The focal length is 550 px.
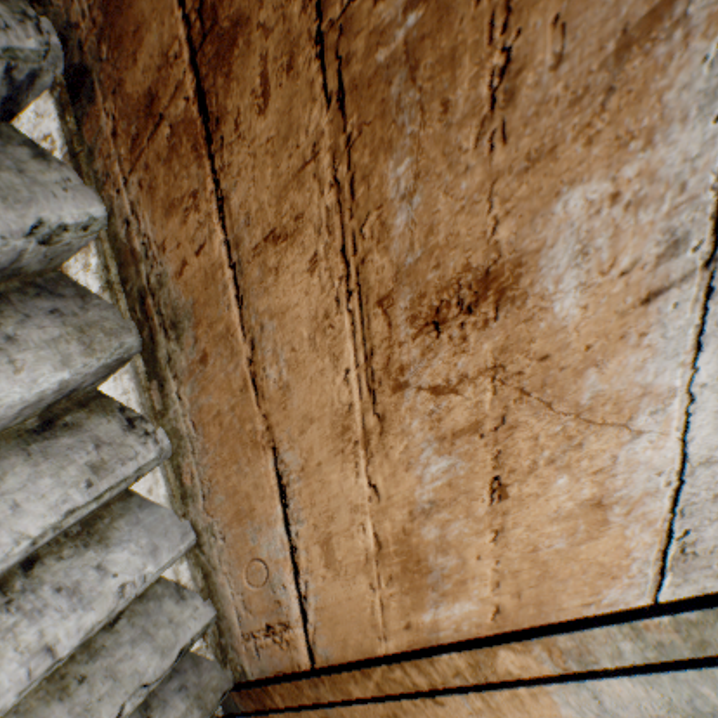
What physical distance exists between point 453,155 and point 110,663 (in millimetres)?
1469

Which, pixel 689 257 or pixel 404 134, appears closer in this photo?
pixel 689 257

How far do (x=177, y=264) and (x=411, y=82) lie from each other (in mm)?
616

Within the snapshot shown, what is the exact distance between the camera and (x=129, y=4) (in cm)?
104

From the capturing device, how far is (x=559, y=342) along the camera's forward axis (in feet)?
2.95

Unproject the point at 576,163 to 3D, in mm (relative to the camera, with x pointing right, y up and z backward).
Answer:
(288, 257, -811)

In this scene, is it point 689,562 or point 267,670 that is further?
point 267,670

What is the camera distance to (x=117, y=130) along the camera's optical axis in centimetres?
116

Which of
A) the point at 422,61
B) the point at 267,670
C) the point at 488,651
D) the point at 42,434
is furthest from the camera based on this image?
the point at 267,670

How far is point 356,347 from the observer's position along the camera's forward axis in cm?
107

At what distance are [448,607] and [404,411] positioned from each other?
48cm

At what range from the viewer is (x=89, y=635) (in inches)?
49.2

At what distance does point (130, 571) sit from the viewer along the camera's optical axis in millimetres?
1366

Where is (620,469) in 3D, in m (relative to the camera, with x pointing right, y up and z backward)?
(0.41, -0.18, -0.92)

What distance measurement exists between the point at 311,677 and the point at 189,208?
1.27 metres

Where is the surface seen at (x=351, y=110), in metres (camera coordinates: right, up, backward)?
(-0.02, 0.39, -0.92)

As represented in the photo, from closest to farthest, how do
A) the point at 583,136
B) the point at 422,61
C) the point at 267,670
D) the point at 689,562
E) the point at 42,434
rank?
the point at 583,136, the point at 422,61, the point at 689,562, the point at 42,434, the point at 267,670

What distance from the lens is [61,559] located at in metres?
1.27

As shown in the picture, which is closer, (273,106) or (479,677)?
(273,106)

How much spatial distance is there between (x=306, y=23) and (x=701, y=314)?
0.72m

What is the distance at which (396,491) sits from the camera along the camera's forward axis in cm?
115

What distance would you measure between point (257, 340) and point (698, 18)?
84 cm

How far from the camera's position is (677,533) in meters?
0.92
